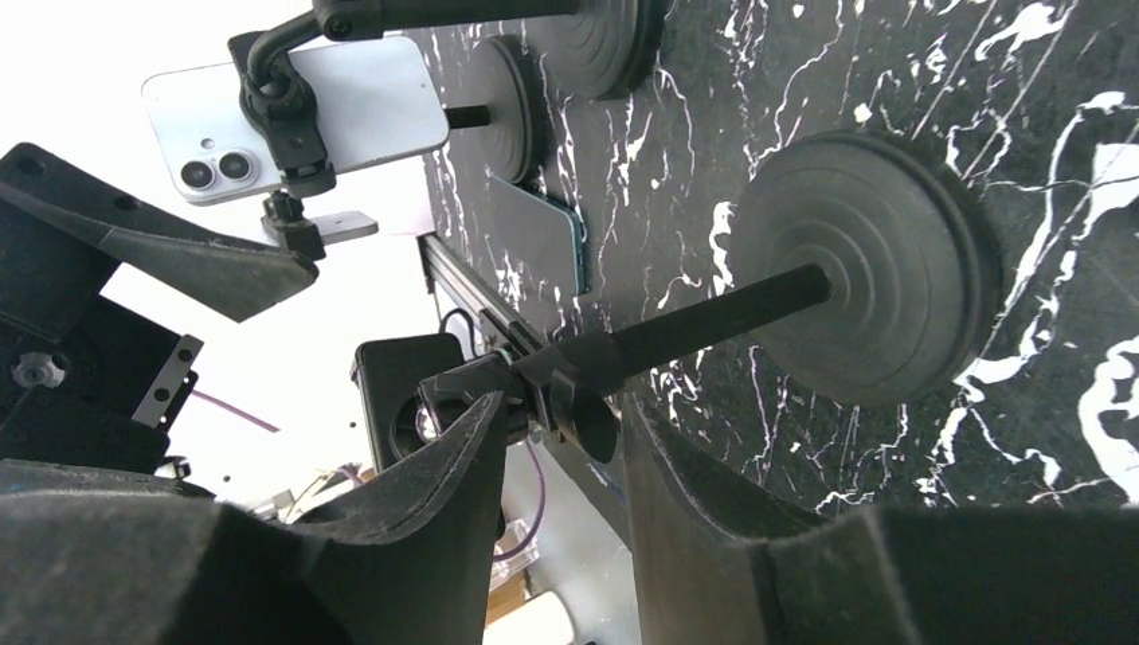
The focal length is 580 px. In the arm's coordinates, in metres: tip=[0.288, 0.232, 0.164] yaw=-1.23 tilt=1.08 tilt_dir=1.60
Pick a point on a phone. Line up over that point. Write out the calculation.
Phone: at (535, 227)
Spot straight below the gripper: (589, 396)
Gap right in the picture ≈ -0.311 m
Gap up in the picture ≈ -0.103 m (measured in the arm's xy plane; from this camera angle, the point appears above the landing spot)
Picture right, in the arm's axes = (cos(yaw), sin(yaw)) = (cos(-1.23), sin(-1.23)) = (0.334, -0.942)
Picture up, in the arm's axes = (-sin(yaw), cos(yaw)) = (0.942, 0.334)
Move = gap right × picture right + gap up × picture up = -0.311 × (0.334, -0.942) + (-0.103) × (0.942, 0.334) = (-0.201, 0.259) m
Goal = tip + move = (0.288, 0.232) + (-0.201, 0.259) = (0.087, 0.491) m
Distance to move = √((-0.201)² + 0.259²) = 0.328 m
Lined up already (within 0.02 m)? 0.328 ≥ 0.02, so no
